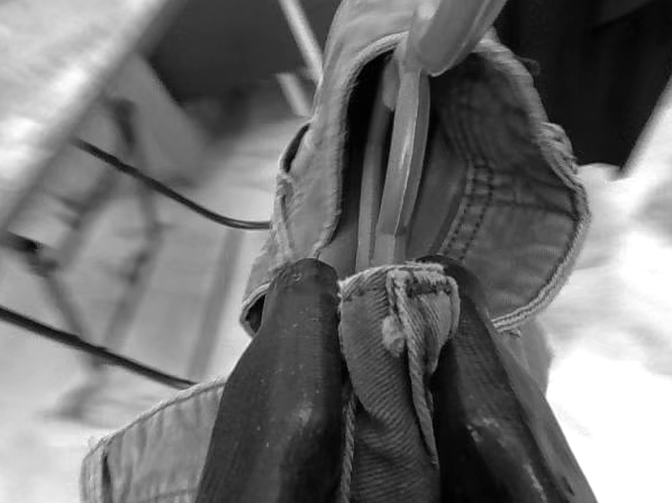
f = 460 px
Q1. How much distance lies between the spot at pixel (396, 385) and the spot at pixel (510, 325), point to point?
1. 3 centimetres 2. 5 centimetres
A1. 2. 5 centimetres

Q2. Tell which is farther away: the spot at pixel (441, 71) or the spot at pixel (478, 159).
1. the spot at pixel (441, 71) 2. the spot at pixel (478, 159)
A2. 2. the spot at pixel (478, 159)

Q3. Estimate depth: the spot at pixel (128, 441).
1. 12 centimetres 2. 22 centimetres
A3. 1. 12 centimetres

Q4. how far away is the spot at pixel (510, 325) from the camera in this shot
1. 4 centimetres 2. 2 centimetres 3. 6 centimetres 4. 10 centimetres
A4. 4. 10 centimetres

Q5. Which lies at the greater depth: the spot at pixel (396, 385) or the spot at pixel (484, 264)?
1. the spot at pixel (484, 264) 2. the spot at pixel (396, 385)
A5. 1. the spot at pixel (484, 264)

